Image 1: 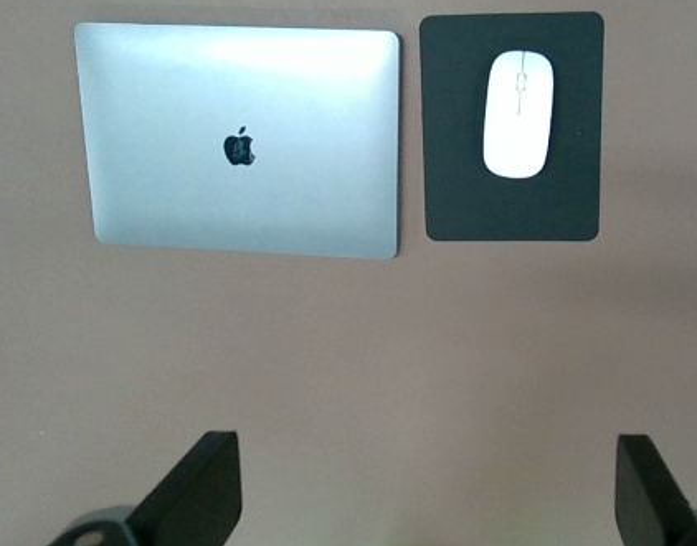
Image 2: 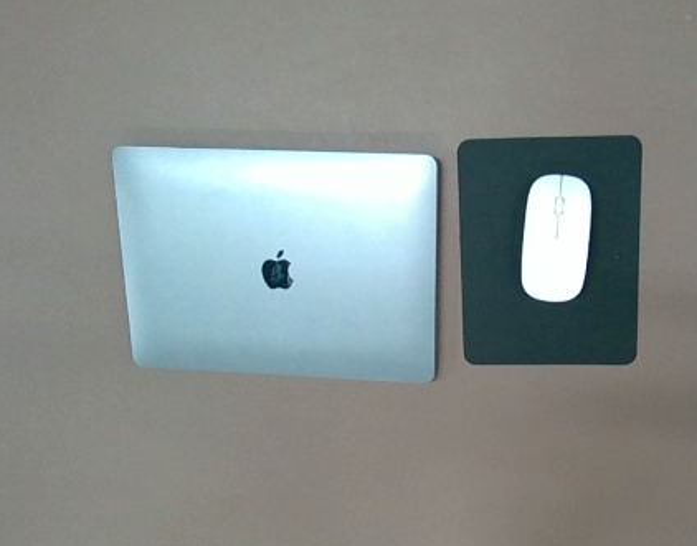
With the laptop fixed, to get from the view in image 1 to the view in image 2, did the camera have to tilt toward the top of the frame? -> yes
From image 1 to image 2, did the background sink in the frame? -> yes
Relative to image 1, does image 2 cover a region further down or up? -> up
